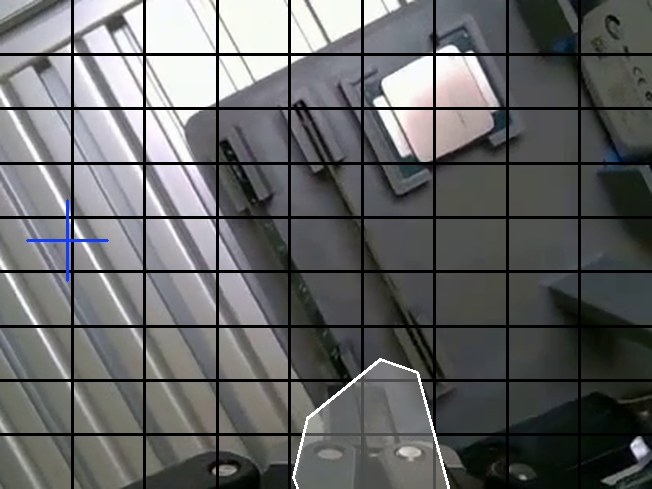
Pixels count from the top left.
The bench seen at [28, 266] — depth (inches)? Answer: 11.9
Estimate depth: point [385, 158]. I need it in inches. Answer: 11.1
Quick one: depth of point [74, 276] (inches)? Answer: 12.0
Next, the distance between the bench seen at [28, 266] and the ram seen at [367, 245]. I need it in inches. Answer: 6.4
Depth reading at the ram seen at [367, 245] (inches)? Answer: 11.6
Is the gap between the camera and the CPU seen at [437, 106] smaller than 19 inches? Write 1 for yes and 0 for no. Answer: 1
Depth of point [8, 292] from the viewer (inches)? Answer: 11.9
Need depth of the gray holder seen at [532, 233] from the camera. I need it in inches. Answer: 11.8
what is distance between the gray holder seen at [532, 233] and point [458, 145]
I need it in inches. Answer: 2.2
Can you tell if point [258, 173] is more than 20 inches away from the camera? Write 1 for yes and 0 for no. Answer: 0
